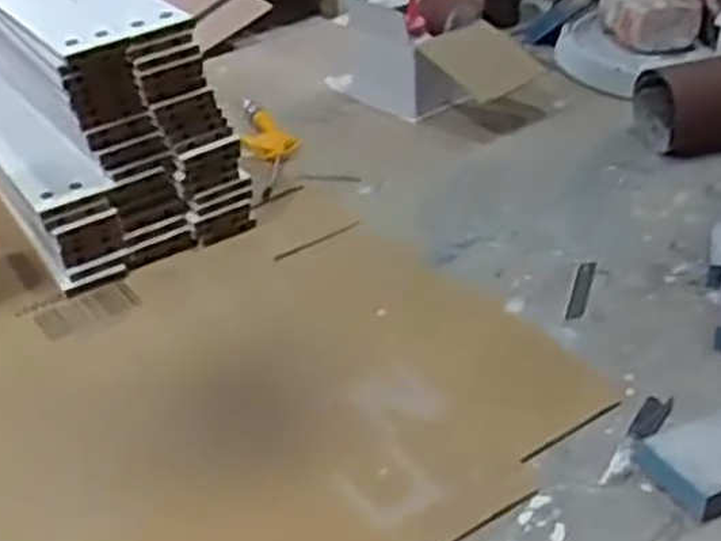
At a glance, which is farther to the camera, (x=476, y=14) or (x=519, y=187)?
(x=476, y=14)

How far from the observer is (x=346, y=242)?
3.621ft

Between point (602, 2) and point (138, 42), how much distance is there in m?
0.764

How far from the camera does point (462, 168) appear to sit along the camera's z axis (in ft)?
4.056

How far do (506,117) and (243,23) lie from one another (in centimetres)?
144.9

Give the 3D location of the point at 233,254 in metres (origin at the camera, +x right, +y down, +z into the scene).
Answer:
(-0.140, -0.018, 1.099)

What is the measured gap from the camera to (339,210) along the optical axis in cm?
116.2

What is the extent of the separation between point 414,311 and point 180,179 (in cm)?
30.1

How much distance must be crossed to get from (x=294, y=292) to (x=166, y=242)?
0.177m

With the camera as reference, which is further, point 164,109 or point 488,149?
point 488,149

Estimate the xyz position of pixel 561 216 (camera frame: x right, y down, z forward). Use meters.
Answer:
(0.221, -0.060, 1.123)

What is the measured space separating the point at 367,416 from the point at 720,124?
662mm

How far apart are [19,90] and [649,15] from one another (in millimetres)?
861

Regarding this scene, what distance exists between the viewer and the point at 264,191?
1210 mm

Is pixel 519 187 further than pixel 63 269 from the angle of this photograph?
Yes

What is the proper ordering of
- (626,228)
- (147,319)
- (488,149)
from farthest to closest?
(488,149) → (626,228) → (147,319)

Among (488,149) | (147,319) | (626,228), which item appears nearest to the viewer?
(147,319)

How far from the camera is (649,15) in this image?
4.639ft

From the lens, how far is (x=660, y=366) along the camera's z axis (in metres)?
0.893

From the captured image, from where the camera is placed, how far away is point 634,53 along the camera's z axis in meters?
1.444

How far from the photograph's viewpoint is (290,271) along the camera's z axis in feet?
3.444

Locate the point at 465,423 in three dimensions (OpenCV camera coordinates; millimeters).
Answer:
(87, 128, 844)

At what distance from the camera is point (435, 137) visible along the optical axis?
132.9 centimetres
